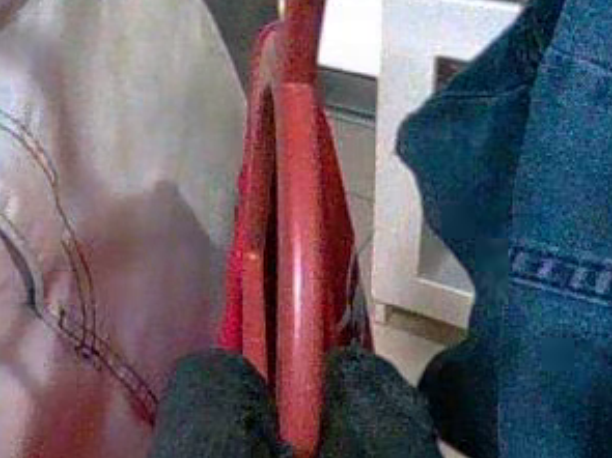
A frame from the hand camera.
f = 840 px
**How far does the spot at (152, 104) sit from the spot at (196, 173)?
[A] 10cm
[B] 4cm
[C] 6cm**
B

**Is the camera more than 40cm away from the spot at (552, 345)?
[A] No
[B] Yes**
A

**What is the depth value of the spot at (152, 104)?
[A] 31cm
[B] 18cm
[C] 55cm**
A

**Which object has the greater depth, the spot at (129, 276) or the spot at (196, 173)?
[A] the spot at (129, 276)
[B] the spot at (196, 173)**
B

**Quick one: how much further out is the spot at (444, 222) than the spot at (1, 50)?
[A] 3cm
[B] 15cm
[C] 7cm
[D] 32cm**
B

